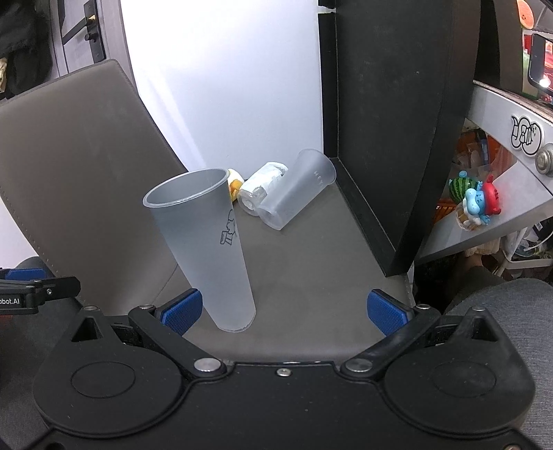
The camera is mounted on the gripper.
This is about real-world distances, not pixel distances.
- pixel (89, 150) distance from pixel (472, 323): 0.52 m.
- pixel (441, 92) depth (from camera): 0.17 m.
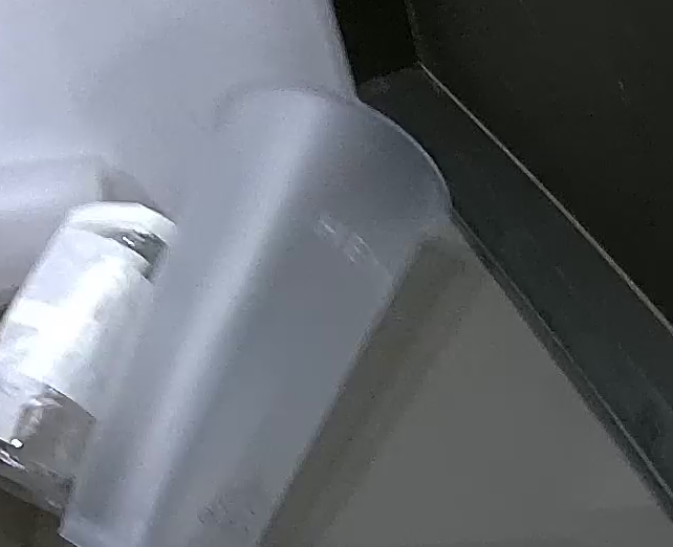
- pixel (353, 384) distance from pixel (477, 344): 0.04 m.
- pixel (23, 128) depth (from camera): 0.37 m.
